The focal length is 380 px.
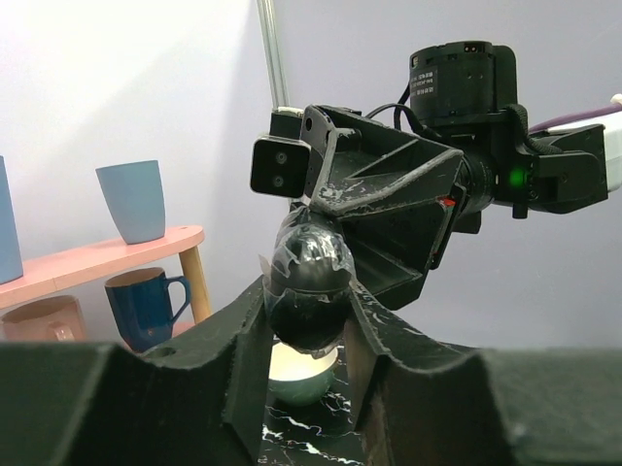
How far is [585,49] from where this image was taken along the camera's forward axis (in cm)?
63.8

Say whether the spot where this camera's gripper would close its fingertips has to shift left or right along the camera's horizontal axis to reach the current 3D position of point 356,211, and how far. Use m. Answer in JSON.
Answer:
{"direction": "right", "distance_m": 0.018}

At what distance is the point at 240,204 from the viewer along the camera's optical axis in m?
0.91

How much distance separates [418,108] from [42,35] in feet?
2.05

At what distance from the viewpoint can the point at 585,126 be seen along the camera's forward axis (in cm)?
27.7

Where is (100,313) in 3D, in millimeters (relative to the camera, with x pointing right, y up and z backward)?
(-371, -134, -658)

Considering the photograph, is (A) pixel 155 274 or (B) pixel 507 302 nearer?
(A) pixel 155 274

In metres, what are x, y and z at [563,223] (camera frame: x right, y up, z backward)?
(0.474, 0.024, -0.710)

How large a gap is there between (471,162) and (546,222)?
589mm

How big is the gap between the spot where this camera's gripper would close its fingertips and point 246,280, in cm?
80.9

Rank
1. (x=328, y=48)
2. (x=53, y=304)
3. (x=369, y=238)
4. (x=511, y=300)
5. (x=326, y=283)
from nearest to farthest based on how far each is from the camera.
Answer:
(x=326, y=283) → (x=369, y=238) → (x=53, y=304) → (x=511, y=300) → (x=328, y=48)

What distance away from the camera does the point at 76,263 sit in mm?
435

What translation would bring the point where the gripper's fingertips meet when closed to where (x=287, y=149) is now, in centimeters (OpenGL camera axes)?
(-1.6, 8.2, -12.1)

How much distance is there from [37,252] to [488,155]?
0.64 metres

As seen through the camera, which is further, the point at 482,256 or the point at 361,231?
the point at 482,256

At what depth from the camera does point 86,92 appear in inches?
24.88

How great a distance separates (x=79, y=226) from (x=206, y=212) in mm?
262

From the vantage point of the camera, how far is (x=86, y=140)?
635mm

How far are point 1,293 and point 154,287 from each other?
0.20 meters

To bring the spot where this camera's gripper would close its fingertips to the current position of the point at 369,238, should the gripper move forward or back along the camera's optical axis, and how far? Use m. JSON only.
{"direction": "forward", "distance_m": 0.064}

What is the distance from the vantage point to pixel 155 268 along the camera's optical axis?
23.08 inches

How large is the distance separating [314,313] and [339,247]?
0.02 metres

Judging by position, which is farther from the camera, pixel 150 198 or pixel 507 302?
pixel 507 302

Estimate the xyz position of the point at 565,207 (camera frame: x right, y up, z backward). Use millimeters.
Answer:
(181, 21, -268)

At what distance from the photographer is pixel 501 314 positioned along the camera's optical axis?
0.81 m

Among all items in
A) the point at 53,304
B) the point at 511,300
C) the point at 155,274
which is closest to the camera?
the point at 53,304

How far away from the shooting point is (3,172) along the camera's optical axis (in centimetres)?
39.3
